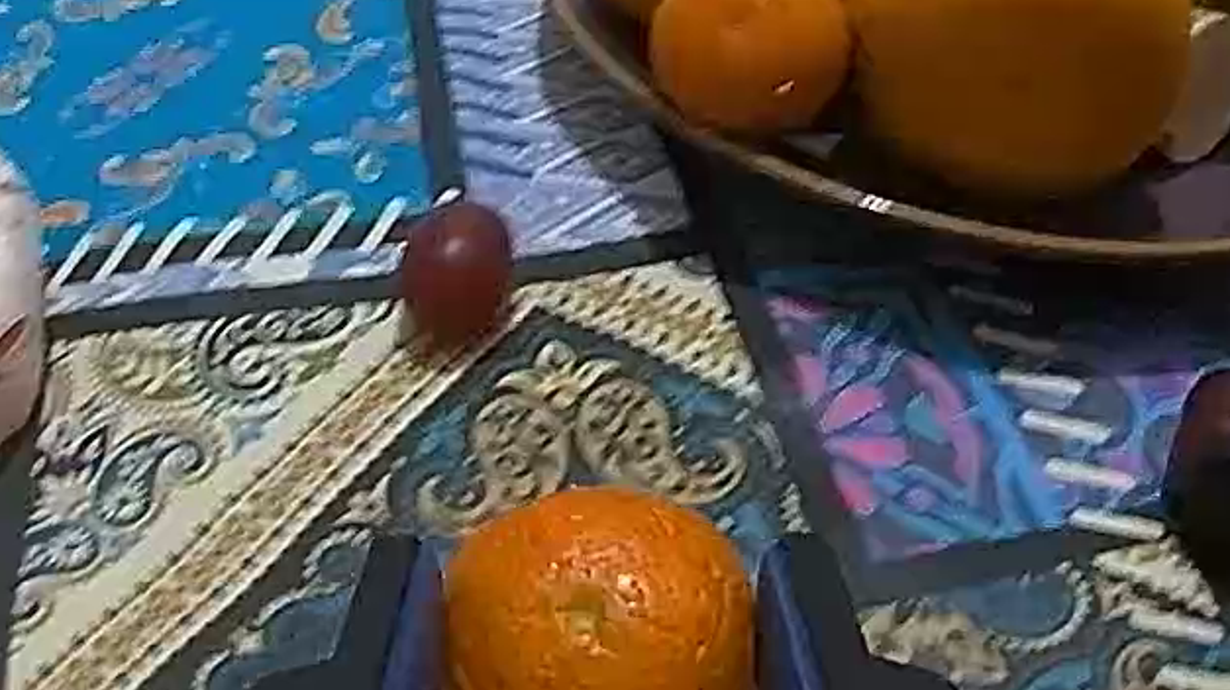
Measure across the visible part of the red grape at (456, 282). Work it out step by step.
True span ≈ 2.5 cm
Opposite edges: (456, 198), (456, 345)
Span in pixels = 345 − 198 = 147 px
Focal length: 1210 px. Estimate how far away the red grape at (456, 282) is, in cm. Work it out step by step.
Depth = focal length × true span / span in pixels = 1210 × 2.5 / 147 = 20.6 cm
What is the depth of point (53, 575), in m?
0.161
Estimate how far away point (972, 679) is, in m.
0.152
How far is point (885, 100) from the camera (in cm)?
20.2
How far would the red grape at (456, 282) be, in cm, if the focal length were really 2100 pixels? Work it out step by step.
Depth = focal length × true span / span in pixels = 2100 × 2.5 / 147 = 35.7 cm
